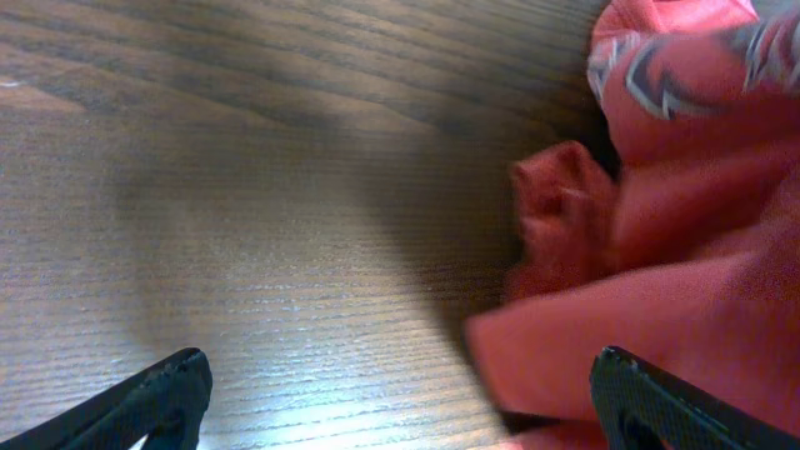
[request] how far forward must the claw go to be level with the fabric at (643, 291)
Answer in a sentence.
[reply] Along the gripper's pointing direction, the fabric lies ahead of the fingertips by 50 millimeters.
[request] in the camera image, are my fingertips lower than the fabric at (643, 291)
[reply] Yes.
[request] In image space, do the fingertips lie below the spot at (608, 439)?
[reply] No.
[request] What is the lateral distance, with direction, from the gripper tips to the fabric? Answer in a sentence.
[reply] The left/right gap between the gripper fingers and the fabric measures 87 millimeters right.
